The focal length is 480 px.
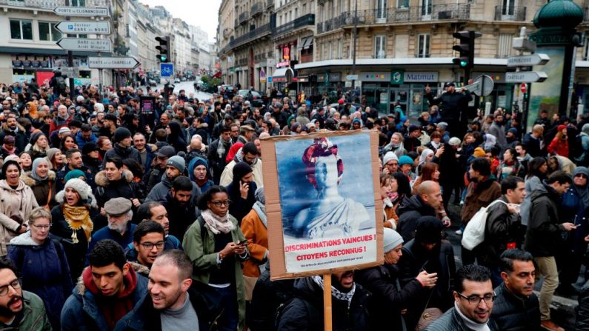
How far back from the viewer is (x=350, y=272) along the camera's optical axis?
9.89ft

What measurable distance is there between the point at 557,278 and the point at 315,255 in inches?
151

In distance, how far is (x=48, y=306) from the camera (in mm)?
4012

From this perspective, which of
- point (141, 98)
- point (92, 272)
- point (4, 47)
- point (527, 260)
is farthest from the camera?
point (4, 47)

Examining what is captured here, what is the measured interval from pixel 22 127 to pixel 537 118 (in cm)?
1422

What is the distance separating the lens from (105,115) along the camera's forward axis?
10117 millimetres

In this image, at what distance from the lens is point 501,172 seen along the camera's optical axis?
8758 millimetres

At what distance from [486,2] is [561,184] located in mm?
29590

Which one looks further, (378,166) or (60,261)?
(60,261)

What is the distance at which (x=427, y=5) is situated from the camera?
32.2 metres

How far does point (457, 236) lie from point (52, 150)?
670 cm

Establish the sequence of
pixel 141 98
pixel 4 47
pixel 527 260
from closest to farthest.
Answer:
pixel 527 260
pixel 141 98
pixel 4 47

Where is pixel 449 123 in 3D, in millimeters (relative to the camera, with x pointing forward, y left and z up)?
(12008, -3905, 1065)

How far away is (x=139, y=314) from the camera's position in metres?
2.74

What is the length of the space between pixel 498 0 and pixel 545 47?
19.1 m

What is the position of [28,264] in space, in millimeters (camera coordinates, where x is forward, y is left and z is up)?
(3955, 2209, -825)

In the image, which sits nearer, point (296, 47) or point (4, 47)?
point (4, 47)

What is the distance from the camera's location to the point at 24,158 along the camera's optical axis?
21.9 ft

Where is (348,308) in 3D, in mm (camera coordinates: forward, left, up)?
(3062, -348, -920)

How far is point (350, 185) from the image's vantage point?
9.76ft

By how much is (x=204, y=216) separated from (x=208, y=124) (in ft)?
34.1

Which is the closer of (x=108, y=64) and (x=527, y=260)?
(x=527, y=260)

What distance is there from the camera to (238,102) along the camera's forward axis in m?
19.8
